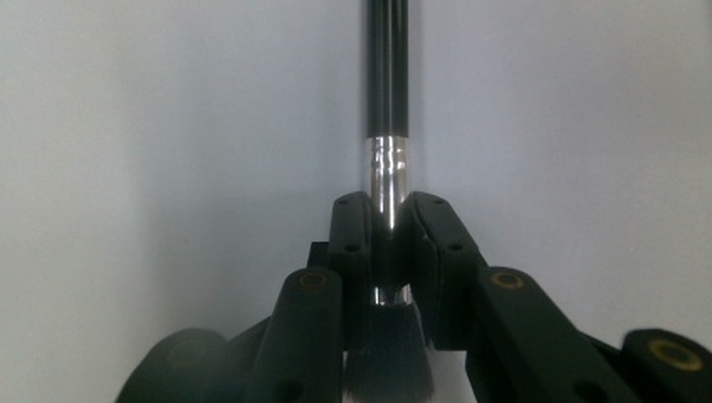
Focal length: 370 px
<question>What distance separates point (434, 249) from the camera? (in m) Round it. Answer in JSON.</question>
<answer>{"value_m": 0.07}</answer>
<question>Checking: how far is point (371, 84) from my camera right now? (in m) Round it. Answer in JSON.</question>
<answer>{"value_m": 0.09}</answer>
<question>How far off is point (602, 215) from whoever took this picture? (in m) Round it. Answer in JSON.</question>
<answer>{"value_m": 0.11}</answer>
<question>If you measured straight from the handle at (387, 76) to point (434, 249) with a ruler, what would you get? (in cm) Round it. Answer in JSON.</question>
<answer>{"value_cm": 4}</answer>
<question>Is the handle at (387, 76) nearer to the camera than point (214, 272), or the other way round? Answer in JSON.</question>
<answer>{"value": "handle at (387, 76)"}</answer>
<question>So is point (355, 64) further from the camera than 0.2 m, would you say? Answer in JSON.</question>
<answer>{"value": false}</answer>
